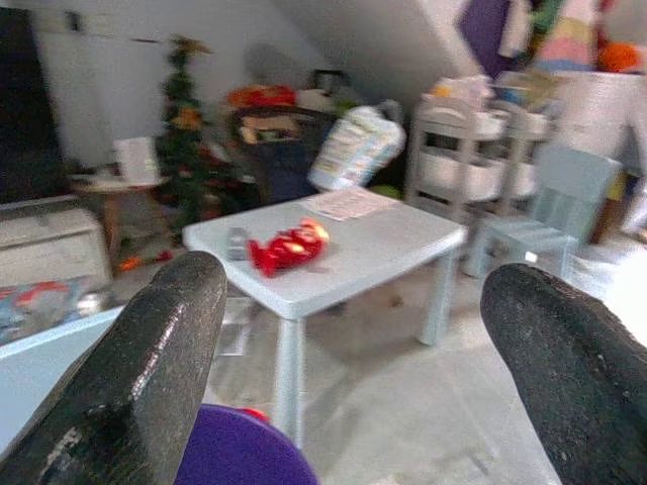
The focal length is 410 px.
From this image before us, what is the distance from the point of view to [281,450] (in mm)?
422

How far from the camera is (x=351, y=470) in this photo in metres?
0.971

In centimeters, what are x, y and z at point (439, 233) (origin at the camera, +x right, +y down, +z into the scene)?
(32.3, -1.6, 116.9)

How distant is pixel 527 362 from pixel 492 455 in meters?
1.137

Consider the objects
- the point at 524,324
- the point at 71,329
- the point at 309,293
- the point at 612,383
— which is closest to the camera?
the point at 612,383

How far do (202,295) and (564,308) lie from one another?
0.067 metres

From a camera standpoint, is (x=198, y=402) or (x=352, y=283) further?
(x=352, y=283)

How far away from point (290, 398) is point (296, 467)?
1.828 ft

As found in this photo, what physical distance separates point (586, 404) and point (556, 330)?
0.013m

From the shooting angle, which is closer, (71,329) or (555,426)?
(555,426)

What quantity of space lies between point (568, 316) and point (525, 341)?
11 millimetres

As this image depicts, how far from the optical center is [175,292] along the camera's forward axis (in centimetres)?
7.4

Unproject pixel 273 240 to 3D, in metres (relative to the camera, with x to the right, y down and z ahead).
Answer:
(-0.119, 0.003, 0.939)

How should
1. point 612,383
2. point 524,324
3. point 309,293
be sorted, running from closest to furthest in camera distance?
point 612,383 < point 524,324 < point 309,293

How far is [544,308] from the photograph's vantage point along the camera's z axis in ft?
0.253

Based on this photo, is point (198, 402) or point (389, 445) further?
point (389, 445)

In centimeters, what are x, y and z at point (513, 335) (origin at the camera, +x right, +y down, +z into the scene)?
(3.9, 2.0, 8.6)

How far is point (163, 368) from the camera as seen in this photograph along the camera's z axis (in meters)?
0.064

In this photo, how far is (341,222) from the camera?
1.220 meters

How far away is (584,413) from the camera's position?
0.065 meters

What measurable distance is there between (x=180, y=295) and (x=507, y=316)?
0.220 feet

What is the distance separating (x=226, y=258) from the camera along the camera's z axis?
3.293ft

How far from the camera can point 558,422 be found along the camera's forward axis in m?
0.071
